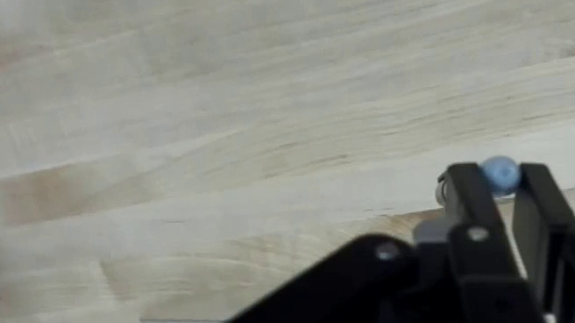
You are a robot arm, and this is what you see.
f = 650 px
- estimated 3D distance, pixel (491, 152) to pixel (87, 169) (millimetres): 307
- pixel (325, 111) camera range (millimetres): 432
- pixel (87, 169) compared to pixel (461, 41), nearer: pixel (461, 41)
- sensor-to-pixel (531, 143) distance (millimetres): 388
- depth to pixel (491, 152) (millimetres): 401
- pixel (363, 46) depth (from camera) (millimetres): 403
